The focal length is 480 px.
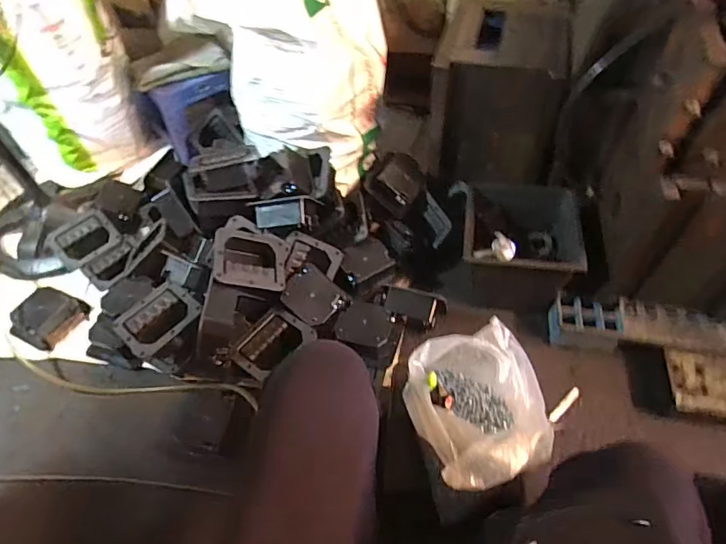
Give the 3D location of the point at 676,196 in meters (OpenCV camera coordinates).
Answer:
(0.516, -0.124, 0.773)

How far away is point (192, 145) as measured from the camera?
143.7 centimetres

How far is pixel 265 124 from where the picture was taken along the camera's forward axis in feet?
3.725

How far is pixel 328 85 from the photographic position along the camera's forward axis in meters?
1.076

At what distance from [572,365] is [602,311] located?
0.136 metres

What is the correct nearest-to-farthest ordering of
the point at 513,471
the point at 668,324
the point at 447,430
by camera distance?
the point at 513,471
the point at 447,430
the point at 668,324

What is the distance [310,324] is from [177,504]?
390 millimetres

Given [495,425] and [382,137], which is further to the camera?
[382,137]

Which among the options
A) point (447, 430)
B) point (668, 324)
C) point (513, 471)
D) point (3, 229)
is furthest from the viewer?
point (3, 229)

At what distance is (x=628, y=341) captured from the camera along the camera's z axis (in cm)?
100.6

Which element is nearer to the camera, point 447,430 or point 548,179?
point 447,430

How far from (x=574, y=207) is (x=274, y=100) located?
0.709m

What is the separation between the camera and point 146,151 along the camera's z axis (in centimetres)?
160.1

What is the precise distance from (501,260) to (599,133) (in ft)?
1.297

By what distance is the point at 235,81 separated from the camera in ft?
3.893

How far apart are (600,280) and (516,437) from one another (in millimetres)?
561

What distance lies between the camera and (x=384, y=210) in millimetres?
1225

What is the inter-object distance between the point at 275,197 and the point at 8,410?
727mm

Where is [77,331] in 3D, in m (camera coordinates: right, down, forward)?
(-0.692, 0.143, 1.184)

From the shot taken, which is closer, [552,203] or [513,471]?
[513,471]

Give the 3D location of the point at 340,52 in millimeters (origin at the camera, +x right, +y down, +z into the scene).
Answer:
(-51, -496, 1077)

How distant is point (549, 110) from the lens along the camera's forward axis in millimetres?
1021

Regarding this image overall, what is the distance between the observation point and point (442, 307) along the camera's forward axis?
109.0 cm
